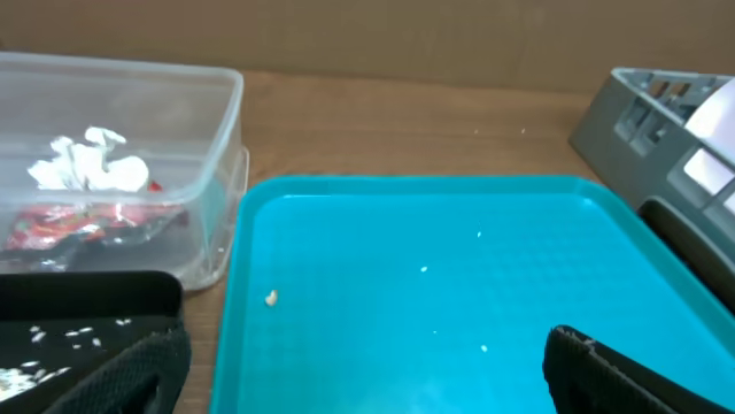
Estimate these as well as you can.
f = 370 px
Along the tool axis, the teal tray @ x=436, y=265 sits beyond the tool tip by 20.9 cm.
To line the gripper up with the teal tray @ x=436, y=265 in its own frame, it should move 6.2 cm right and 12.2 cm down.
